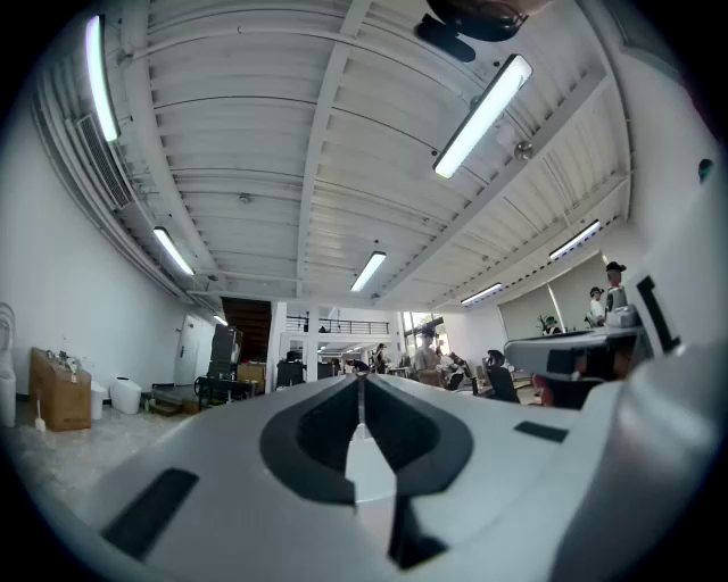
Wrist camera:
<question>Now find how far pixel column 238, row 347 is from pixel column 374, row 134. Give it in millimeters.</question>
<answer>The estimated distance from pixel column 238, row 347 to pixel column 374, row 134 is 4449 mm.</answer>
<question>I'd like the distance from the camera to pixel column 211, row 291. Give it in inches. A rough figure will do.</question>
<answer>In this image, the depth of pixel column 211, row 291 is roughly 121 in.</answer>
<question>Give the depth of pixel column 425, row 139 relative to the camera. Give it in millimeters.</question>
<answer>The distance between the lens and pixel column 425, row 139 is 1207 mm.</answer>
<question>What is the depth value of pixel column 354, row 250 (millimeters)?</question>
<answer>The range from the camera to pixel column 354, row 250 is 2678 mm.</answer>
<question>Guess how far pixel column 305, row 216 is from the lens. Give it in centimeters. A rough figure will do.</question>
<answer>From where the picture was taken, pixel column 305, row 216 is about 181 cm away.</answer>
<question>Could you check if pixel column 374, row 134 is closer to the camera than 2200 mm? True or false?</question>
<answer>True</answer>
